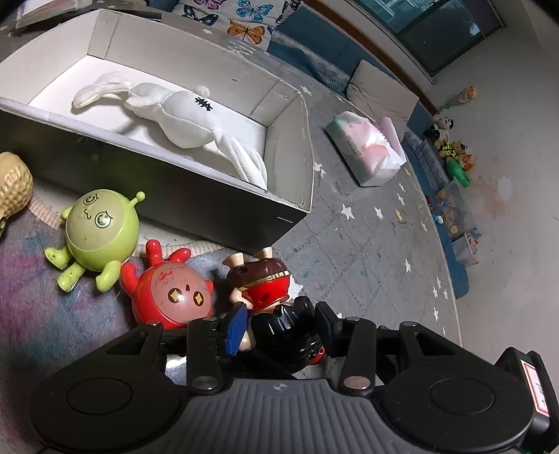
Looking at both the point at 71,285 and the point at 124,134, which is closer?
the point at 71,285

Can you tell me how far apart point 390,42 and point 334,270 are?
2.71 metres

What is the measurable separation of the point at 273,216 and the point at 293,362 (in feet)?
0.31

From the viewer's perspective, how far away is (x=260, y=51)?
439 millimetres

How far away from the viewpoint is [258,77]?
0.832 ft

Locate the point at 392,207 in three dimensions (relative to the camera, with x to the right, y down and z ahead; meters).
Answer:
(0.202, -0.070, 0.441)

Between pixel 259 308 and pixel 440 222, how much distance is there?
1.82 metres

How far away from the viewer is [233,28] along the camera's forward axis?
3.374 ft

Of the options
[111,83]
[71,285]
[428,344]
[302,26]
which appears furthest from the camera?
[302,26]

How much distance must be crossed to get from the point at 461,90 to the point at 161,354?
310.4cm

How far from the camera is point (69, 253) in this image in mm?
124

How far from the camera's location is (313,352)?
0.491ft

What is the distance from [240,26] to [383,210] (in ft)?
4.48

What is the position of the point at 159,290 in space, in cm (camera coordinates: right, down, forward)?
(-6.4, 2.3, 12.5)

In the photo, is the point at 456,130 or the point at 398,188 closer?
the point at 398,188

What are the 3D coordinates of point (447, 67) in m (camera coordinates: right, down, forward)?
(1.924, -2.074, 2.008)

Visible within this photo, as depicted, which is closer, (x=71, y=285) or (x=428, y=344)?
(x=428, y=344)

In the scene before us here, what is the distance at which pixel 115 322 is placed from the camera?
14.0 centimetres

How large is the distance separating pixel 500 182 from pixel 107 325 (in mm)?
2419

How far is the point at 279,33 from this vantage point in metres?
1.31

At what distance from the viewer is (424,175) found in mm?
1881

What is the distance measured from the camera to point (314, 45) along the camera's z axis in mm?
1427

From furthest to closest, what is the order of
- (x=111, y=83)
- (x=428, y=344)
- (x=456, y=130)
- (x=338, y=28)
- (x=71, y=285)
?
(x=456, y=130) → (x=338, y=28) → (x=111, y=83) → (x=71, y=285) → (x=428, y=344)
